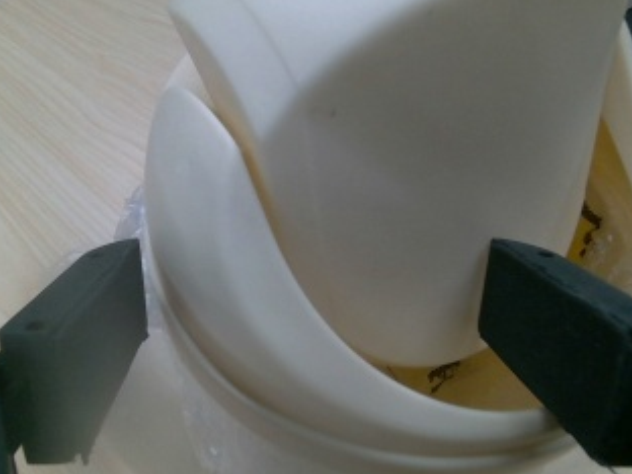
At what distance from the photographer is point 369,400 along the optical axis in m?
0.076

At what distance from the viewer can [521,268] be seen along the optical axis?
0.290ft

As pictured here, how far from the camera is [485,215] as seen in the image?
3.68 inches

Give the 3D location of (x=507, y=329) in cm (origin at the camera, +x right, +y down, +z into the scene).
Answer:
(3.8, 1.9, 9.3)

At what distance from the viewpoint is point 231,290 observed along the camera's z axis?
0.239 feet

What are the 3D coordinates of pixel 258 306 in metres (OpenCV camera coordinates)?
(-0.010, 0.012, 0.073)

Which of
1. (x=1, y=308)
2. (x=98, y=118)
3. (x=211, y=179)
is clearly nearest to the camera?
(x=211, y=179)

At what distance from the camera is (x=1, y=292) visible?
24.2 cm

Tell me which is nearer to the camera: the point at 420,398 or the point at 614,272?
the point at 420,398

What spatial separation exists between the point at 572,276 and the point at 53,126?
0.363 metres

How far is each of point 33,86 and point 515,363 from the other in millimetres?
416

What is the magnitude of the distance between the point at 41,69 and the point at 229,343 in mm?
405

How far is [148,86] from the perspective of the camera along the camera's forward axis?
36.0 cm

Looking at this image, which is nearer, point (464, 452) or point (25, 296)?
point (464, 452)

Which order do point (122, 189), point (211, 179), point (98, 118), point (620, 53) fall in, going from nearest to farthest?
point (211, 179), point (620, 53), point (122, 189), point (98, 118)

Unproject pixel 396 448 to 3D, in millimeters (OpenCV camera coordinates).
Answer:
(14, 39, 82)

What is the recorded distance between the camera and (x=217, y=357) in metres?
0.085

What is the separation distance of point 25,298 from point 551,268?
266mm

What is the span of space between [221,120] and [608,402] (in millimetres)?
75

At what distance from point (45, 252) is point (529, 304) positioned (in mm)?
272

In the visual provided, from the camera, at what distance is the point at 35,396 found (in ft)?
0.204

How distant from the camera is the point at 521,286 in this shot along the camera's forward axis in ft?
0.290
